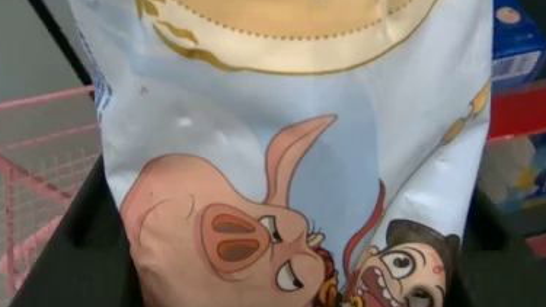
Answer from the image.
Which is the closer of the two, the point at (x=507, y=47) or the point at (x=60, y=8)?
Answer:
point at (x=507, y=47)
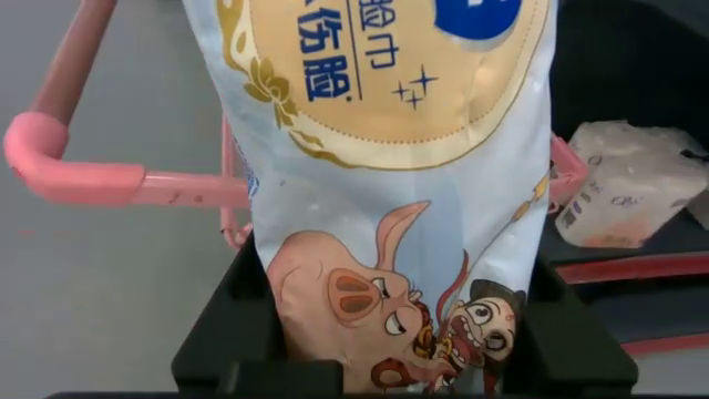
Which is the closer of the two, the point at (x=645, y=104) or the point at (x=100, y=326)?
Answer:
point at (x=645, y=104)
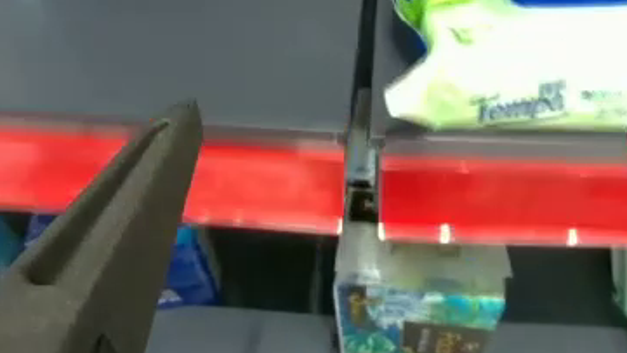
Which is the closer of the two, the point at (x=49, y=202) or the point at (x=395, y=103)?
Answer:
point at (x=395, y=103)
